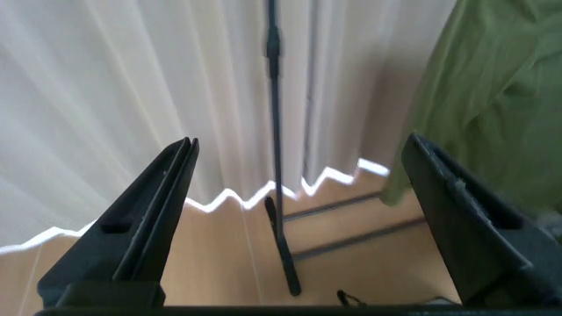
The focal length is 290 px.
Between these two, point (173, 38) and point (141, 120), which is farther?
point (141, 120)

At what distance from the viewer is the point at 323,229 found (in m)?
1.178

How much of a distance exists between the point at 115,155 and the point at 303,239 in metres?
0.741

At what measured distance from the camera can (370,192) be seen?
128.0 centimetres

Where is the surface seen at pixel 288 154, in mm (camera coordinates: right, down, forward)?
(40, -18, 1099)

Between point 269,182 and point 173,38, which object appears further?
point 269,182

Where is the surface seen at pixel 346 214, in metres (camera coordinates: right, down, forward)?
(0.288, 0.235, 1.214)

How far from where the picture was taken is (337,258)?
109.7 centimetres

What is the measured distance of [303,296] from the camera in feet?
3.344

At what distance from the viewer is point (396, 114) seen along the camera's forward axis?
3.574 ft

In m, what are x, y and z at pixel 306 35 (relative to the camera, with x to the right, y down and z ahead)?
(0.073, -0.311, 0.724)

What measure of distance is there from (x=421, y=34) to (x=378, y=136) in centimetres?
42.9

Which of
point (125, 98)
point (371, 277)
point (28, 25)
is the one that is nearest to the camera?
point (28, 25)

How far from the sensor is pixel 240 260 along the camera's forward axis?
43.99 inches

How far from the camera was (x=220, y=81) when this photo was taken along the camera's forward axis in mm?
830

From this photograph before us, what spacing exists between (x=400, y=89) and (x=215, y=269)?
0.946 m

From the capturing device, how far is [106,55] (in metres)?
0.707

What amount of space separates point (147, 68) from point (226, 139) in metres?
0.375

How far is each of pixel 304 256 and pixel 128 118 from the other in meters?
0.778

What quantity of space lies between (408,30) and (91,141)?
984 mm

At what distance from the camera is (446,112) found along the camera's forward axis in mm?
574

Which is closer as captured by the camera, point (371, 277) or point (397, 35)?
point (397, 35)

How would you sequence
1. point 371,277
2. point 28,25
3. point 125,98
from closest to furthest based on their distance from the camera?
point 28,25 → point 125,98 → point 371,277
